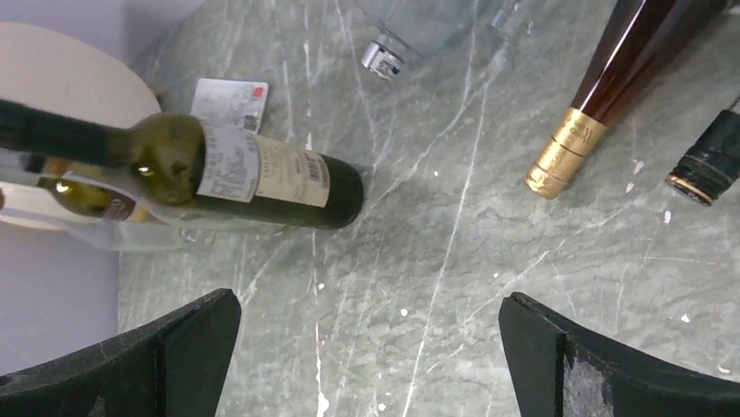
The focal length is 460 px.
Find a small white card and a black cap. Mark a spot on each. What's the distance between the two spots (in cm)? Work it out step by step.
Small white card: at (230, 105), depth ≈ 61.7 cm
Black cap: at (715, 155), depth ≈ 24.1 cm
Gap across the image ≈ 41.3 cm
Depth gap = 61.7 - 24.1 = 37.6 cm
Distance = √(gap across the image² + depth gap²) = √(41.3² + 37.6²) = 55.9 cm
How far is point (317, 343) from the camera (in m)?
0.491
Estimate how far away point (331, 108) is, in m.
0.503
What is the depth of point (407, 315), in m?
0.423
